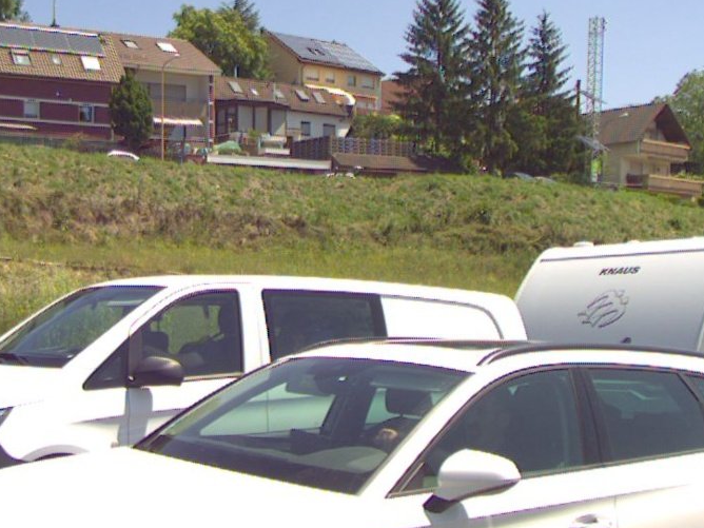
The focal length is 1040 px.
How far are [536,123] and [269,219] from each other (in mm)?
36107

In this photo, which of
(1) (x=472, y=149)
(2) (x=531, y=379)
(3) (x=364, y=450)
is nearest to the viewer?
(3) (x=364, y=450)

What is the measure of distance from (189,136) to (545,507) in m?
73.3

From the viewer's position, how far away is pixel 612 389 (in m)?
4.45

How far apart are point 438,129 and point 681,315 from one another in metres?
72.3

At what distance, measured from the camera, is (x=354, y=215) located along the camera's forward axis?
53970 millimetres

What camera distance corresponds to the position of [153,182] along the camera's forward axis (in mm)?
49625

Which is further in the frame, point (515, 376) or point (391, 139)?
point (391, 139)

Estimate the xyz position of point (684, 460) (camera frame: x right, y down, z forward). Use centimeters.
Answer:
(129, 76, 443)

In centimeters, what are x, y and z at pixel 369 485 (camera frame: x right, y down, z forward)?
(5, 76, 372)

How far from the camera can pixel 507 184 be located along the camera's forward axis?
5774 centimetres

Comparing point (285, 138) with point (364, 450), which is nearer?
point (364, 450)

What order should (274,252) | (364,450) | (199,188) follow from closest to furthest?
(364,450) < (274,252) < (199,188)

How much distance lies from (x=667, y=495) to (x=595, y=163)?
83.4m

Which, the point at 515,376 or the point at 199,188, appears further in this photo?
the point at 199,188

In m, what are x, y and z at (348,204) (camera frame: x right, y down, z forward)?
(-0.36, -2.91, 54.64)

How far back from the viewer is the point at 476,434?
5.64 m

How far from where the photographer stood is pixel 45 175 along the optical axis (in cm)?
4535

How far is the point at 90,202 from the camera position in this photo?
4517cm

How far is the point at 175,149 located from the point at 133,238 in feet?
69.7

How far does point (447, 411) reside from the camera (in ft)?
18.9

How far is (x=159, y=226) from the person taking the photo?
152ft

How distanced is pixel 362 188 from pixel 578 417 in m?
52.5
